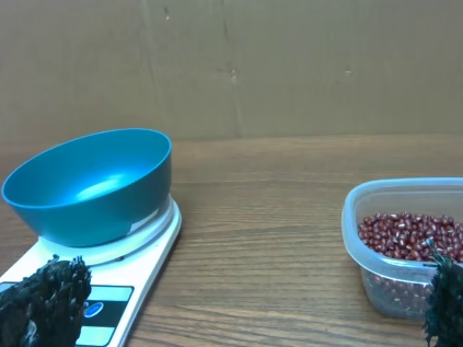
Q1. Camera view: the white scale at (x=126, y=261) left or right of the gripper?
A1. left

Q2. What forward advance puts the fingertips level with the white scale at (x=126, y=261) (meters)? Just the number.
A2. 0.195

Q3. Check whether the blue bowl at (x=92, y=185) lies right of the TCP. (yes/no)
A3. no

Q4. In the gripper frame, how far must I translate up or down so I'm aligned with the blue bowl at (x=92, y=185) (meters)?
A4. down by 0.149

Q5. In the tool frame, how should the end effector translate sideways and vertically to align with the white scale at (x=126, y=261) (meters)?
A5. left by 0.134 and down by 0.169

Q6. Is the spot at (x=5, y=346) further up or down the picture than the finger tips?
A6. down

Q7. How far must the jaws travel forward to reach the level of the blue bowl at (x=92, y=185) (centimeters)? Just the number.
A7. 30.6

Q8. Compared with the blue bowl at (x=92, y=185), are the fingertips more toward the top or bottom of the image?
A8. bottom

